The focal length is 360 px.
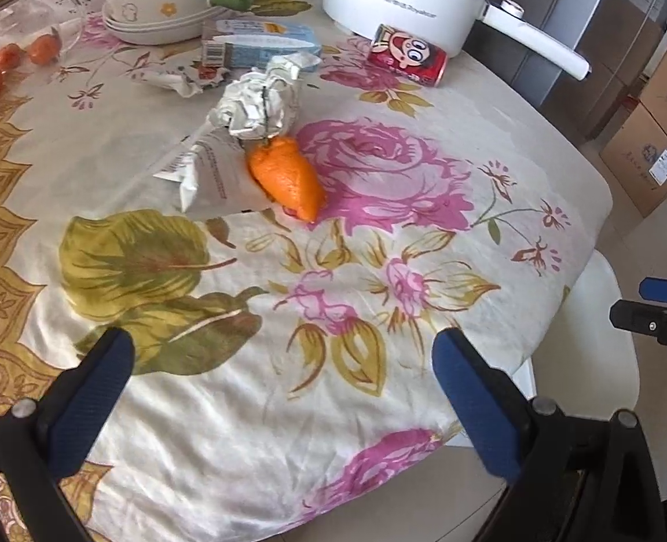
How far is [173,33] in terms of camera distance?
0.947 feet

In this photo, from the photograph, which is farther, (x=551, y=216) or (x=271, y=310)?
(x=551, y=216)

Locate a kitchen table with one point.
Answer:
[413,227]

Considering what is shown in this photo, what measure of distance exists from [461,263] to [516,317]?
0.199 feet

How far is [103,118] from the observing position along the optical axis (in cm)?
24.4

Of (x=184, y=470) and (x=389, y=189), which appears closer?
(x=184, y=470)

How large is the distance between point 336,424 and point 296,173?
0.521 feet

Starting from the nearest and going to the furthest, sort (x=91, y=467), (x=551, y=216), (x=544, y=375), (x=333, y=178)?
(x=91, y=467), (x=333, y=178), (x=551, y=216), (x=544, y=375)

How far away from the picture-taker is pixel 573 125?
72.3 cm

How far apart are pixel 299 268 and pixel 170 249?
8.5 cm

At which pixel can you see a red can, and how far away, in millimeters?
(407, 54), 332 millimeters

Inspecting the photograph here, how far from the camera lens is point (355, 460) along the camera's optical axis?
18.3 centimetres

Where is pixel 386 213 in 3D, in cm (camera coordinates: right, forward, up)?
(4.0, 26.0, 4.2)

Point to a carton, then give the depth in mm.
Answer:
(259,40), 281 mm

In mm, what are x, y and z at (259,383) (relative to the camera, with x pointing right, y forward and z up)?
(-39, 189, -63)

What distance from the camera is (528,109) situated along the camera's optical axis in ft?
1.380

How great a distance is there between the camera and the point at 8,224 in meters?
0.178

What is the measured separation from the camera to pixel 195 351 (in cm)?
18.8

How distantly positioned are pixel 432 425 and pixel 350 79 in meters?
0.330

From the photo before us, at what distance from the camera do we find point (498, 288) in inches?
9.91
